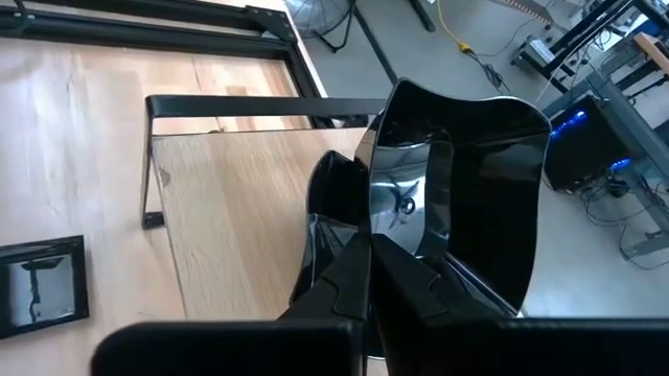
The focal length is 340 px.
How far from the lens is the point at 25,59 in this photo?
1.028 ft

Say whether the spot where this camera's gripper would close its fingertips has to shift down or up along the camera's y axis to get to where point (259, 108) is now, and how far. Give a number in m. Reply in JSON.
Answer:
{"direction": "up", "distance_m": 0.059}

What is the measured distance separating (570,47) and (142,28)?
3.695 meters

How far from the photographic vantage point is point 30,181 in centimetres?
26.6

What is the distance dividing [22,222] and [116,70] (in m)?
0.179

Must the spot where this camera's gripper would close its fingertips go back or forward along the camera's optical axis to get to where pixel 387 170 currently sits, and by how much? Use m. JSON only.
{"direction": "forward", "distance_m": 0.030}

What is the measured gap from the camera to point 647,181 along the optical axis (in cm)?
220.5

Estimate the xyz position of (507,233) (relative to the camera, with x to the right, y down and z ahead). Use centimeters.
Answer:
(7.3, 2.0, 14.6)

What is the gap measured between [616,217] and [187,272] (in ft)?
10.083

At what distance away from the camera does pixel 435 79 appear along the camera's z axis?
8.192ft

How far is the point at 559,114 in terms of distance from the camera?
8.192ft

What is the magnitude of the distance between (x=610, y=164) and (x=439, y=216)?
2551mm

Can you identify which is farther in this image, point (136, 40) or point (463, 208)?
point (136, 40)

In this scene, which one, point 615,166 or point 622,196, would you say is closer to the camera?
point 615,166

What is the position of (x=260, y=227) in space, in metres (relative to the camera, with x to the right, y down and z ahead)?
(-0.040, 0.020, 0.173)

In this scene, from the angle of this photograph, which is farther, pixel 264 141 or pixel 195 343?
pixel 264 141

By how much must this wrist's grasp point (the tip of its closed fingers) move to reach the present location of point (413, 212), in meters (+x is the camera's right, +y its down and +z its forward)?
(0.021, -0.008, 0.037)

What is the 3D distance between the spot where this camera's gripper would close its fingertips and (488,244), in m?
0.068

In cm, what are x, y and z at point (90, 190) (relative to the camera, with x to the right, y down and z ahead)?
(-21.0, 0.2, 28.2)

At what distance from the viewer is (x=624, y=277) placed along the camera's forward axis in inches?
83.95

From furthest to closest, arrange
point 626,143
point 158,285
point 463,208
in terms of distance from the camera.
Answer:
point 626,143 > point 158,285 > point 463,208

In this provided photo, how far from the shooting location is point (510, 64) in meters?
3.184

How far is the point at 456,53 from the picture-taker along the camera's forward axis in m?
2.845

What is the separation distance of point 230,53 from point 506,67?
3.306 meters

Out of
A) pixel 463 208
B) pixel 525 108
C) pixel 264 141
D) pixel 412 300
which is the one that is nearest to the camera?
pixel 412 300

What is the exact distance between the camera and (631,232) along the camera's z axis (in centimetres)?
241.6

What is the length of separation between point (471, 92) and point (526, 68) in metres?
1.111
